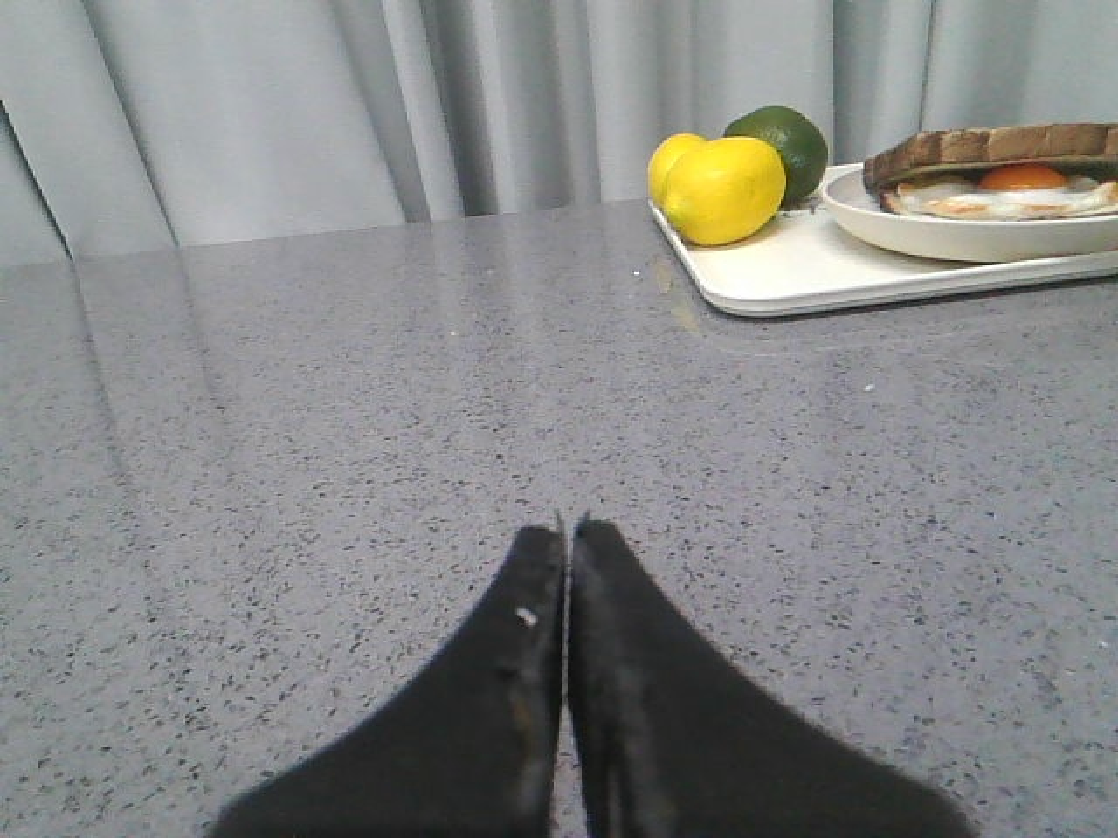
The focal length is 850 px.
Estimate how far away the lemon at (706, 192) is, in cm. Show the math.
Real size ≈ 7.5 cm
Edge pixels: (664, 192), (783, 192)
Size in pixels = 783 − 664 = 119 px
Depth = focal length × real size / size in pixels = 850 × 7.5 / 119 = 53.6 cm
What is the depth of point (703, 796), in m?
0.06
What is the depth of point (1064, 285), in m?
0.42
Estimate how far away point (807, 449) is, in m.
0.30
